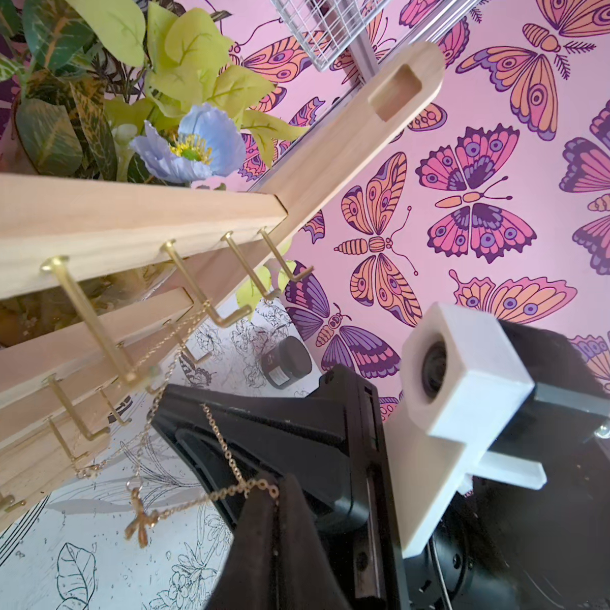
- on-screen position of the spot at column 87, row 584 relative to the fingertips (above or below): below
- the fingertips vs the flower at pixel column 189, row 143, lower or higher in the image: lower
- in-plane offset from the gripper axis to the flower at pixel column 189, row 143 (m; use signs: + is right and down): -0.055, -0.073
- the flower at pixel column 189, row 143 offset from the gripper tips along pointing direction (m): 0.168
